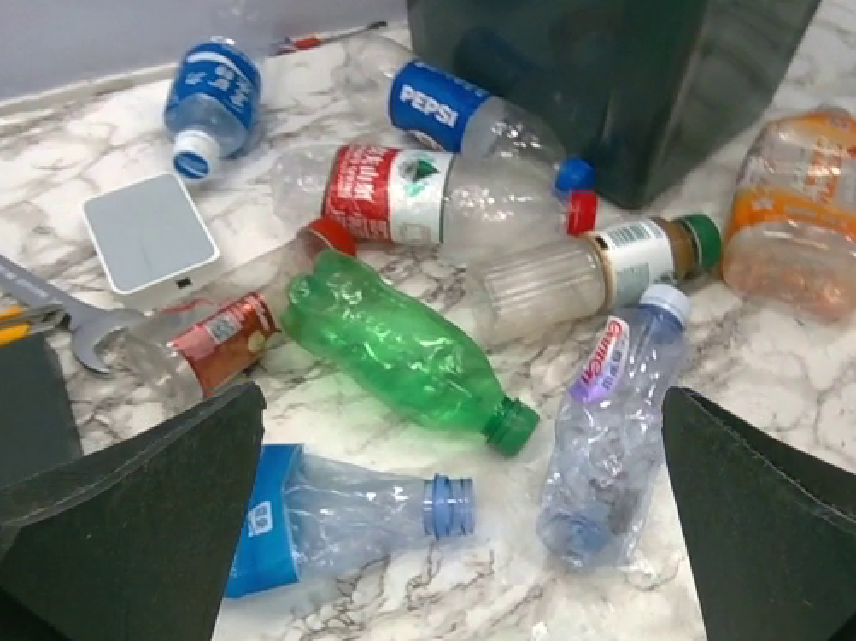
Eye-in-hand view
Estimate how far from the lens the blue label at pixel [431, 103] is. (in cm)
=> 50.7
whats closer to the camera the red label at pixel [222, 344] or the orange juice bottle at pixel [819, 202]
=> red label
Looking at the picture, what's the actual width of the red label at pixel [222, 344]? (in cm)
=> 5.3
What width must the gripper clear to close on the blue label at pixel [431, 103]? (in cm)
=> 5.2
